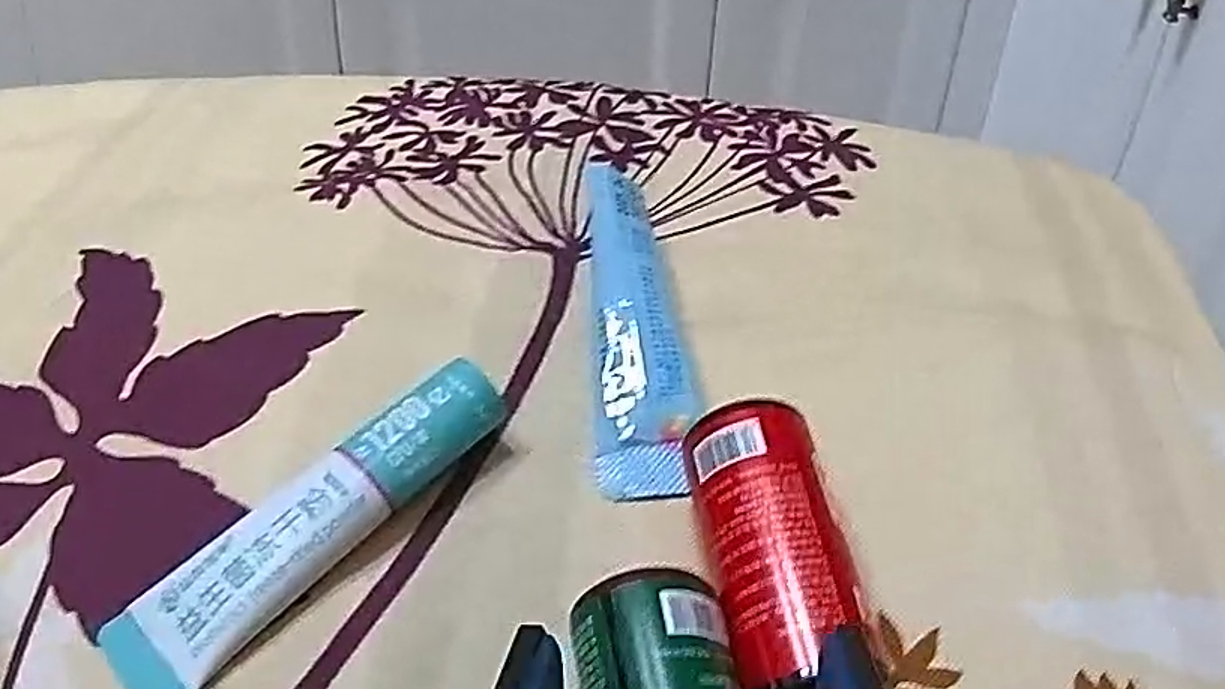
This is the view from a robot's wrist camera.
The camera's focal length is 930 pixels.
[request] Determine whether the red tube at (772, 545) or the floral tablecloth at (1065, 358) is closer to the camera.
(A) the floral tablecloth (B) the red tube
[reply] B
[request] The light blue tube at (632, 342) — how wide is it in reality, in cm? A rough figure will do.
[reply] 2 centimeters.
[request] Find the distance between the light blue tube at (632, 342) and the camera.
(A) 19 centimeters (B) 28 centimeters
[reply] A
